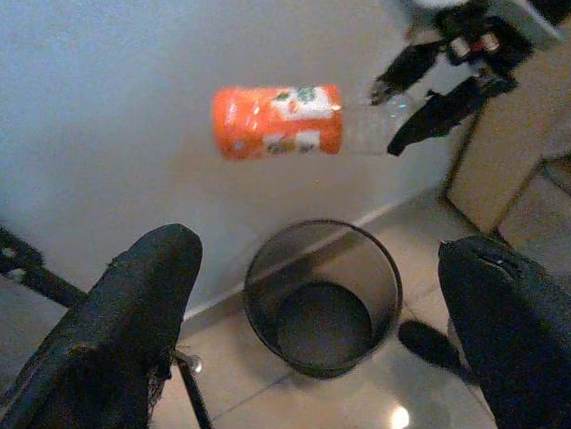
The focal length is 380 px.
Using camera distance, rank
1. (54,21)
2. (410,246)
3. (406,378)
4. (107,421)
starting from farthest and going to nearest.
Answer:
(410,246)
(406,378)
(54,21)
(107,421)

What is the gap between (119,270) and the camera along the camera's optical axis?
7.3cm

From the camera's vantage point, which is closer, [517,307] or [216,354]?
[517,307]

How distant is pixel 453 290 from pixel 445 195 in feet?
3.12

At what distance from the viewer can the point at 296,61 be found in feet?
1.50

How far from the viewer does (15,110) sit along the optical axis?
13.56 inches

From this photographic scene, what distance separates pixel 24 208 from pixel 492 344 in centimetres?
47.6

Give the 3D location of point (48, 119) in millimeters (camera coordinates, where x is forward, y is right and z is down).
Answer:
(365, -228, -91)

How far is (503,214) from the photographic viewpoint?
829mm

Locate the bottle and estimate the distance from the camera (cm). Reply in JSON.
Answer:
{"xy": [278, 119], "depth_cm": 30.8}

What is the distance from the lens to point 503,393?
0.243 ft

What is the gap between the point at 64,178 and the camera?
1.376ft

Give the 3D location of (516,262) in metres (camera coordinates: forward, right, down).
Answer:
(0.078, 0.048, 0.010)

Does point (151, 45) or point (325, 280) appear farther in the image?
point (325, 280)

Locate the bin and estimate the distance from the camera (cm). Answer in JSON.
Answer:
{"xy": [322, 296], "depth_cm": 84.7}

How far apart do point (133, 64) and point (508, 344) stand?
1.282ft

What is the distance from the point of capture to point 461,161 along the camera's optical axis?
2.826 ft

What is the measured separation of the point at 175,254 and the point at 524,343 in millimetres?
71

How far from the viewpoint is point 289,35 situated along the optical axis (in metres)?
0.43
